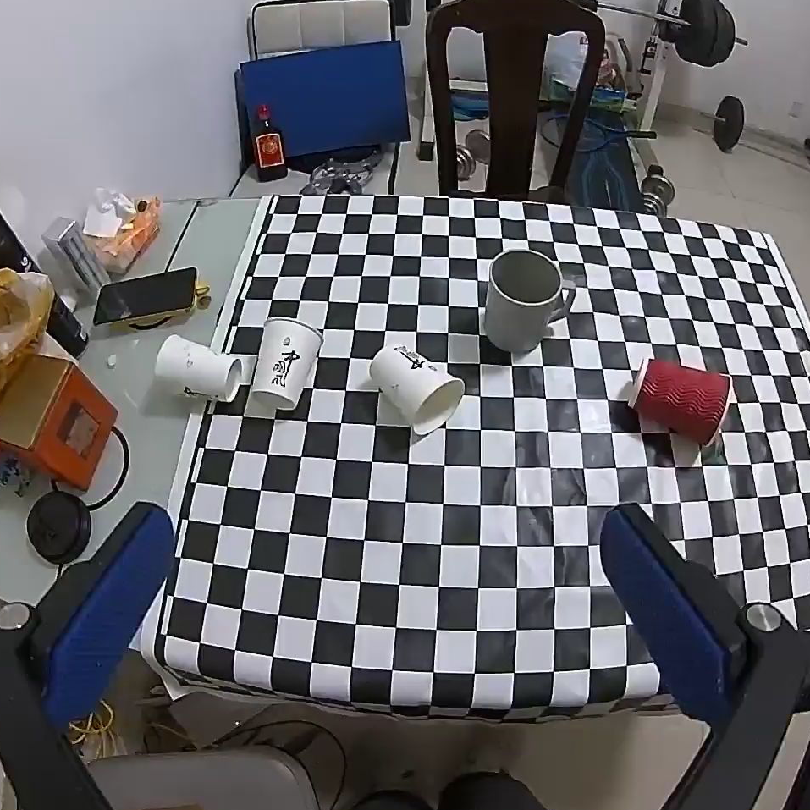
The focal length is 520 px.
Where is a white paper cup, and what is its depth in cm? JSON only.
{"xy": [416, 388], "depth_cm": 53.0}
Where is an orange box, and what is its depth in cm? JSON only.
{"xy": [54, 424], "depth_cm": 48.0}
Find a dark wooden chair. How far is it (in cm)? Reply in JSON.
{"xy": [511, 94], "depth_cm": 108.8}
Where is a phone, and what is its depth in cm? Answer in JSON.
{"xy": [146, 294], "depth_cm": 68.3}
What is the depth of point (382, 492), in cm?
53.7
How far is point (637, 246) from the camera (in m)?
0.72
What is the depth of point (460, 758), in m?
0.87
